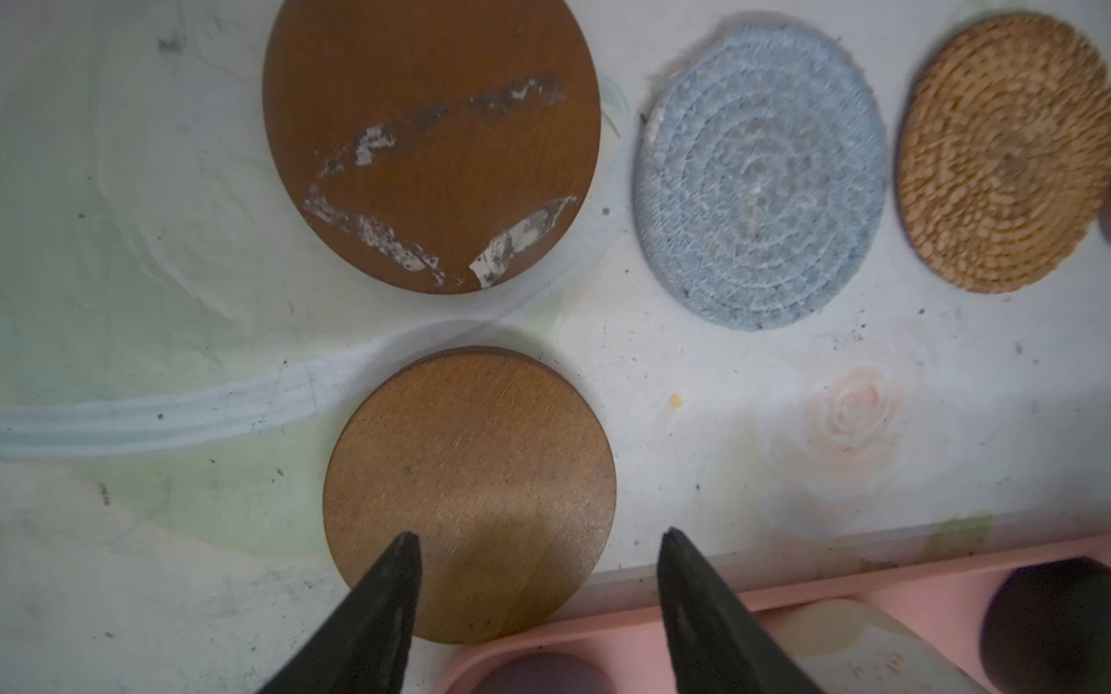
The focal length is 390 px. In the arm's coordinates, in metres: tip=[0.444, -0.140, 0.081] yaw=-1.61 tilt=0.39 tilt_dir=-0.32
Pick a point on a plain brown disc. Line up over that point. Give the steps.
Plain brown disc: pixel (434, 111)
Where the gripper would land: (520, 462)
Error right in the picture ≈ -0.028 m
Error up in the picture ≈ 0.116 m
Picture right, in the arm's axes = (cos(yaw), sin(yaw)) = (cos(-1.61), sin(-1.61)) = (-0.039, -0.999)
Picture up, in the arm's axes = (-sin(yaw), cos(yaw)) = (0.999, -0.039)
Move = error right × picture right + error up × picture up = -0.028 × (-0.039, -0.999) + 0.116 × (0.999, -0.039) = (0.117, 0.023) m
Goal = tip + move = (0.444, -0.140) + (0.117, 0.023) = (0.561, -0.117) m
Distance to move = √(0.117² + 0.023²) = 0.119 m
Already lined up (within 0.02 m)? 0.119 ≥ 0.02, so no
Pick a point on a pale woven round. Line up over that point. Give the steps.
Pale woven round: pixel (761, 165)
Where the gripper would land: (520, 462)
Error right in the picture ≈ 0.093 m
Error up in the picture ≈ 0.107 m
Picture right, in the arm's axes = (cos(yaw), sin(yaw)) = (cos(-1.61), sin(-1.61)) = (-0.039, -0.999)
Picture up, in the arm's axes = (-sin(yaw), cos(yaw)) = (0.999, -0.039)
Move = error right × picture right + error up × picture up = 0.093 × (-0.039, -0.999) + 0.107 × (0.999, -0.039) = (0.103, -0.097) m
Goal = tip + move = (0.444, -0.140) + (0.103, -0.097) = (0.547, -0.237) m
Distance to move = √(0.103² + (-0.097)²) = 0.141 m
Already lined up (within 0.02 m)? 0.141 ≥ 0.02, so no
